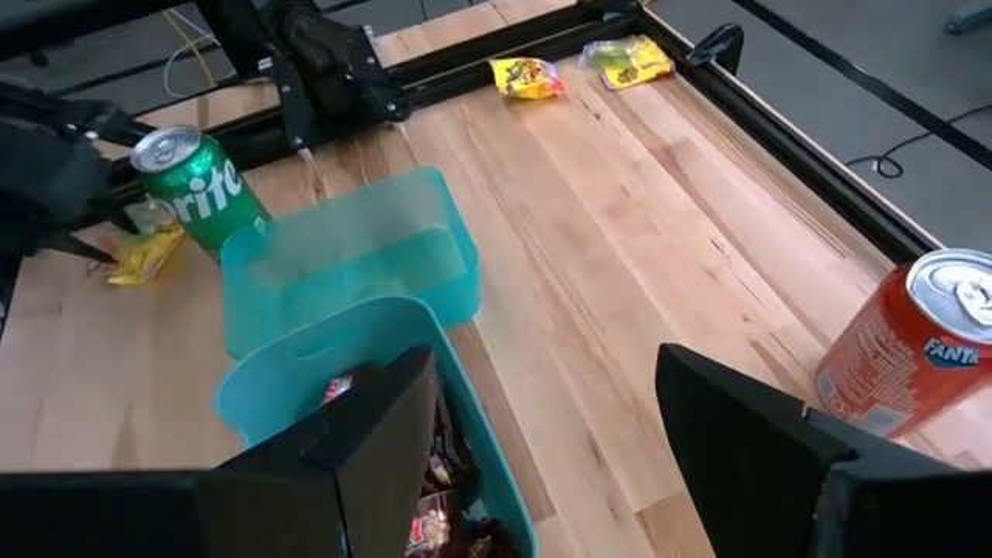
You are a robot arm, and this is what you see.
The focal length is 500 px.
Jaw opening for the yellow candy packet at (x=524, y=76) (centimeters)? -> Roughly 7.2 cm.
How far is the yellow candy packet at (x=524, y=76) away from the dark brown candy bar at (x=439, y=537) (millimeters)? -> Roughly 470 mm.
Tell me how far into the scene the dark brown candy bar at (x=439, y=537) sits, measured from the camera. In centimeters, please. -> Roughly 27.2 cm.
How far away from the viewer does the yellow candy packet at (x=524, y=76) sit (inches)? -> Roughly 22.1 in.
